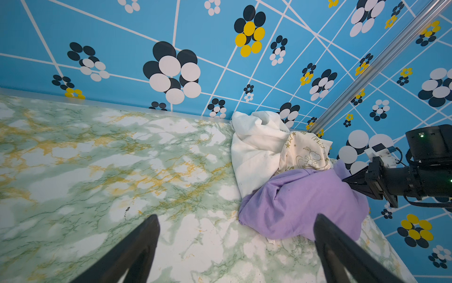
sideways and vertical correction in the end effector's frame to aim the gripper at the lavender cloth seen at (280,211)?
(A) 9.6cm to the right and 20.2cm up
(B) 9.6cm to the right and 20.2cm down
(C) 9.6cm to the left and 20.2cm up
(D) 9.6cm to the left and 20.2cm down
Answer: B
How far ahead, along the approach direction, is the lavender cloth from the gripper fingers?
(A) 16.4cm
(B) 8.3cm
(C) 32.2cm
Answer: A
